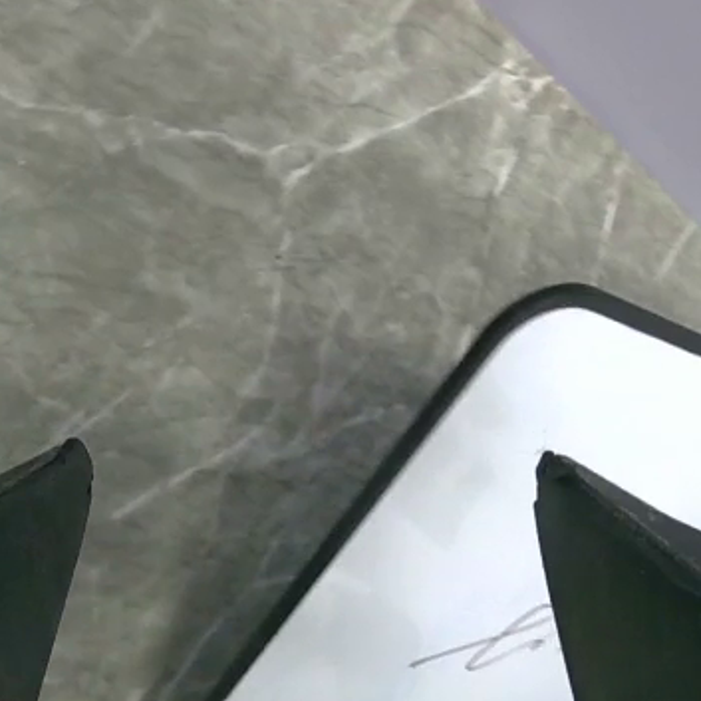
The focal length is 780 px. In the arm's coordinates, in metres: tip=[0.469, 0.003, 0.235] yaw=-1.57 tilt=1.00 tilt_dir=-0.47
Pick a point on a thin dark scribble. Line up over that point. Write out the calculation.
Thin dark scribble: pixel (487, 652)
Where the gripper would land: (32, 400)
Offset right in the image ≈ 0.166 m
Offset up in the image ≈ -0.108 m
Image right, in the arm's axes = (cos(yaw), sin(yaw)) = (cos(-1.57), sin(-1.57)) = (0.001, -1.000)
Image up, in the arm's axes = (-sin(yaw), cos(yaw)) = (1.000, 0.001)
Move = offset right × image right + offset up × image up = 0.166 × (0.001, -1.000) + (-0.108) × (1.000, 0.001) = (-0.108, -0.166) m
Goal = tip + move = (0.469, 0.003) + (-0.108, -0.166) = (0.361, -0.163) m
Distance to move = √((-0.108)² + (-0.166)²) = 0.198 m
Lined up before moving (within 0.02 m)? 0.198 ≥ 0.02, so no
